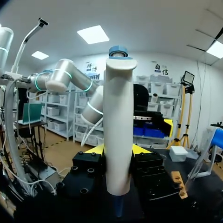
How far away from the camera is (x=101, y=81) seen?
214.8 centimetres

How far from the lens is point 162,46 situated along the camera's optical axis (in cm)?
176.7

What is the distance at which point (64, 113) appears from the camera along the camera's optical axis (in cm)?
307.5

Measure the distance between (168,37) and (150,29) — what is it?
18.08 inches

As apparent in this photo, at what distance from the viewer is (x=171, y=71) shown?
202.5cm

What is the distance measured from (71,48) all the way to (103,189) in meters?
3.295

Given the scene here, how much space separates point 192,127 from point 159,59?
2000 millimetres

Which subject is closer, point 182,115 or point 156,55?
point 182,115

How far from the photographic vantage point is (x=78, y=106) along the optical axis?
2.299 meters

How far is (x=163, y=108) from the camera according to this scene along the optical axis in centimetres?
167.2

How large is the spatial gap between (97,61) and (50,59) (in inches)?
89.38

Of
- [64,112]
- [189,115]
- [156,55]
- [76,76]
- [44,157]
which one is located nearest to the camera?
[76,76]

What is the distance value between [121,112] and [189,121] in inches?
87.43

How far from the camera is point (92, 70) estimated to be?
9.037 feet

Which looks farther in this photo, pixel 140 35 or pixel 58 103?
pixel 58 103

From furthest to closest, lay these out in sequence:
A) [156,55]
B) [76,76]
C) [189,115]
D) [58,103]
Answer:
[58,103] → [156,55] → [189,115] → [76,76]

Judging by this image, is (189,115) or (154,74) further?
(154,74)

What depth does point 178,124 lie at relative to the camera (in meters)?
1.524

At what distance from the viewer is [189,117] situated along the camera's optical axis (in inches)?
62.57

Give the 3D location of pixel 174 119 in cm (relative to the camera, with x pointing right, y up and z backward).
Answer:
(122.7, -16.0, -165.0)

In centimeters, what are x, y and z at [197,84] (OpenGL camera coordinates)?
(225.0, 69.9, -177.8)

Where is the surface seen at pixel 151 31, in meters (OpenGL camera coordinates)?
(0.773, 1.634, -1.372)

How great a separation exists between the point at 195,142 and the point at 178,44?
2536 mm
